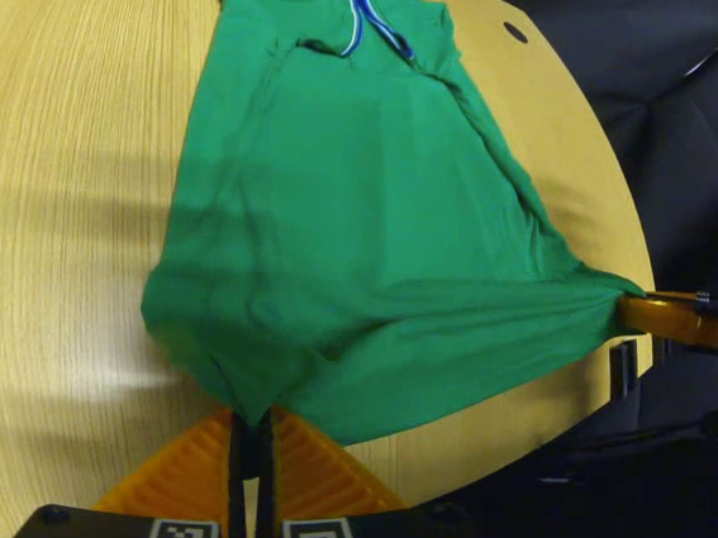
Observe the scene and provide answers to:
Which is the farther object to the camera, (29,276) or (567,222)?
(567,222)

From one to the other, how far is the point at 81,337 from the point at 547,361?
1.457 ft

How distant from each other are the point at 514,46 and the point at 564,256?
47.6 cm

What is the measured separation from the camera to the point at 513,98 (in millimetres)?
549

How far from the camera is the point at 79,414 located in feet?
0.677

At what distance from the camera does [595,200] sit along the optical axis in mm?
589

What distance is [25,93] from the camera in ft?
0.718

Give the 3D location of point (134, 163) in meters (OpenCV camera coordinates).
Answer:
(-0.165, -0.091, 0.259)

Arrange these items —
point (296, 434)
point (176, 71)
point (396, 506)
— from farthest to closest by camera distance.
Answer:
point (176, 71), point (296, 434), point (396, 506)

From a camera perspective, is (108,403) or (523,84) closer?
(108,403)

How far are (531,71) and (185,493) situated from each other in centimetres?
80.6

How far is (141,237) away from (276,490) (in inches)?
9.03

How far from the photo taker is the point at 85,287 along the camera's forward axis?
0.226 meters

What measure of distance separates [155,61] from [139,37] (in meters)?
0.045

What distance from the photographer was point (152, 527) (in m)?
0.062

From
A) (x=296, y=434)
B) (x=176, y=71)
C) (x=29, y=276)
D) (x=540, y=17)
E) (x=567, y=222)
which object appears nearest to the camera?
(x=296, y=434)

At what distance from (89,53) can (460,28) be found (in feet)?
1.851

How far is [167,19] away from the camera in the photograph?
303 mm

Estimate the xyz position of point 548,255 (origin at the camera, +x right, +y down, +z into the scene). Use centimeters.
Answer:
(23.7, -1.6, 46.2)

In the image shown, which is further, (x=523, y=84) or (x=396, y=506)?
(x=523, y=84)

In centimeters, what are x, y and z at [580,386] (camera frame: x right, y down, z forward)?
(31.1, 17.8, 47.0)

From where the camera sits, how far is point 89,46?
0.257 meters

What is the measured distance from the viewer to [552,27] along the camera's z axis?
2.201 feet
